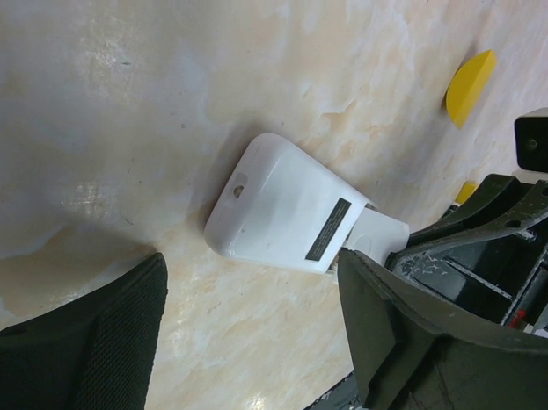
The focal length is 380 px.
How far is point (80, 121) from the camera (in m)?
0.105
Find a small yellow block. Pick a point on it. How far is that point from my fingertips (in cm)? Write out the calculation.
Where the fingertips would meet: pixel (257, 260), depth ≈ 14.9 cm
Small yellow block: pixel (467, 83), depth ≈ 26.6 cm
Ahead = object depth - fingertip depth = 26.6 - 14.9 = 11.7 cm
Right of the fingertips ≈ 14.8 cm
Down from the fingertips ≈ -10.9 cm
Straight-line distance = √(ahead² + right² + down²) = √(11.7² + 14.8² + (-10.9)²) = 21.8 cm
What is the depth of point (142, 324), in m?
0.111
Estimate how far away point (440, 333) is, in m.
0.081
